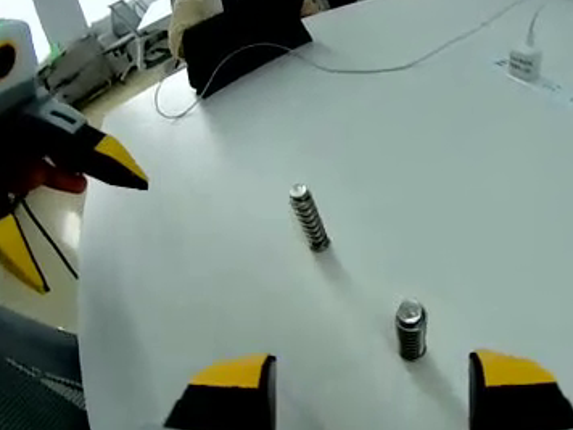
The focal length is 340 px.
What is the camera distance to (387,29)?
0.523 meters

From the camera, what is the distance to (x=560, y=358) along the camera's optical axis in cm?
13.9

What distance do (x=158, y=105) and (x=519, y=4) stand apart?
799mm

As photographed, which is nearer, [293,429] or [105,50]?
[293,429]

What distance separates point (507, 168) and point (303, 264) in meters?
0.193

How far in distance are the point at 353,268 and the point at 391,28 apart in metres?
0.490

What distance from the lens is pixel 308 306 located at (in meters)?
0.226

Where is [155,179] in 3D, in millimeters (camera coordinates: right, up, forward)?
(-165, 41, 399)

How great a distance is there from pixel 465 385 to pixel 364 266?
0.108m

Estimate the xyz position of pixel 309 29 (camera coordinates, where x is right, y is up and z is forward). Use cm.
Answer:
(3.0, 37.4, 61.7)

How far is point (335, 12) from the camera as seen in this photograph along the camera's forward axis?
2.224ft

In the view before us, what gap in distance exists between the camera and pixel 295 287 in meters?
0.239

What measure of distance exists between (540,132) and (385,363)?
267 mm

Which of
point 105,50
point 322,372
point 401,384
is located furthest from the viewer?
point 105,50

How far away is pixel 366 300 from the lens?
0.215 meters

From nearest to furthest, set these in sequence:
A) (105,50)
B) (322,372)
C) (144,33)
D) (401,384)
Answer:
(401,384)
(322,372)
(144,33)
(105,50)

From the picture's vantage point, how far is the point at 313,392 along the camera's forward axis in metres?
0.186

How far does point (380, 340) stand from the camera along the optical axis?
0.635 feet

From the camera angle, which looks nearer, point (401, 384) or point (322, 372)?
point (401, 384)

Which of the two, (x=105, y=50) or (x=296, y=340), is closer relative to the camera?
(x=296, y=340)

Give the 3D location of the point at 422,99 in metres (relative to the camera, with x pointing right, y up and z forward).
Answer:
(0.150, 0.133, 0.346)

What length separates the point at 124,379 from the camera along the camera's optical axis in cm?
23.0

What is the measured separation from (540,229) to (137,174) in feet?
0.949
